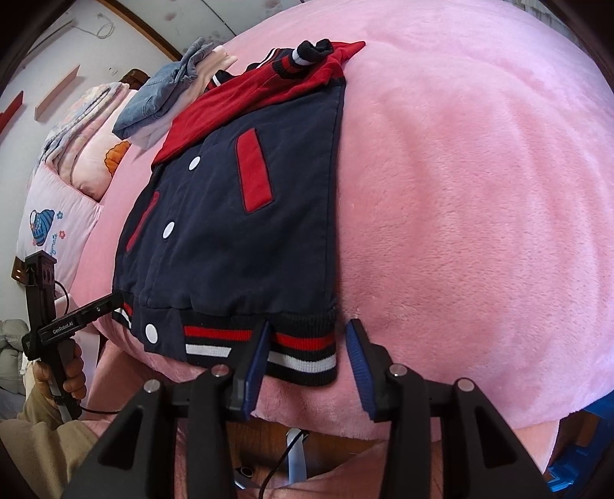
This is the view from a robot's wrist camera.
Need depth of the jacket at column 238, row 214 from the camera.
Answer: 134 mm.
Compare the surface at column 272, row 457 with the surface at column 286, row 385: which one is closer to the camera?
Answer: The surface at column 286, row 385.
What is the distance between the surface at column 254, row 121 and the surface at column 286, row 385, measured point to point?
Answer: 206 mm.
Camera distance of the surface at column 431, row 296?
Answer: 88 mm.
